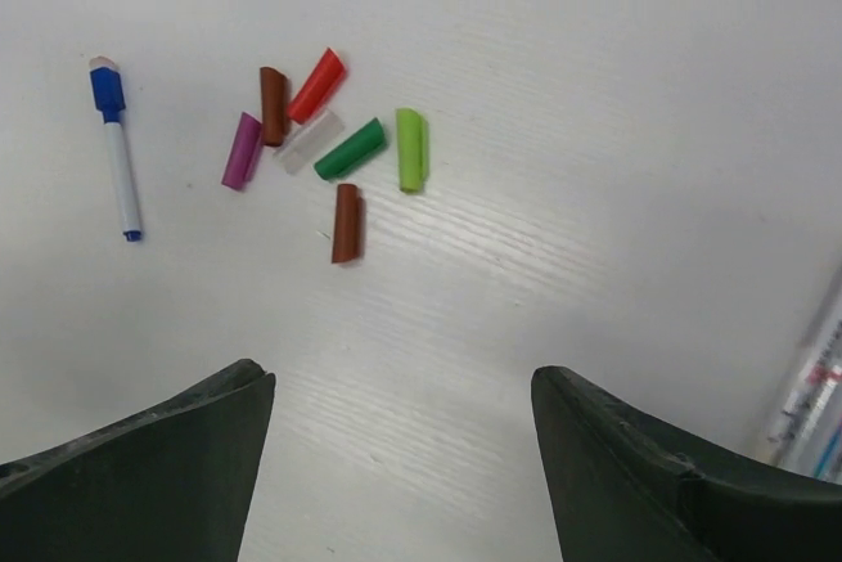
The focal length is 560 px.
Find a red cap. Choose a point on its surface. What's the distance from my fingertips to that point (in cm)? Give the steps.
Where the fingertips would meet: pixel (399, 374), depth ≈ 14.9 cm
Red cap: pixel (327, 73), depth ≈ 28.9 cm
Ahead = object depth - fingertip depth = 28.9 - 14.9 = 14.0 cm
Right of the fingertips ≈ -4.0 cm
Down from the fingertips ≈ -14.0 cm
Distance = √(ahead² + right² + down²) = √(14.0² + (-4.0)² + (-14.0)²) = 20.2 cm
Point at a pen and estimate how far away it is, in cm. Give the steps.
Location: (104, 70)
Edges: (101, 56), (136, 241)
Size in the image = √((136 - 101)² + (241 - 56)²) = 188 px
Real size ≈ 11.6 cm
Distance from the camera = focal length × real size / size in the image = 560 × 11.6 / 188 = 34.6 cm
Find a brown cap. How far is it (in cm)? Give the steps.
Location: (274, 82)
Edges: (273, 68), (275, 145)
Size in the image = √((275 - 273)² + (145 - 68)²) = 77 px
Real size ≈ 4.1 cm
Distance from the camera = focal length × real size / size in the image = 560 × 4.1 / 77 = 29.8 cm
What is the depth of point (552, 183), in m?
0.269
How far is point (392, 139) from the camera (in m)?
0.289
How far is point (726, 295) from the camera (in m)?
0.250
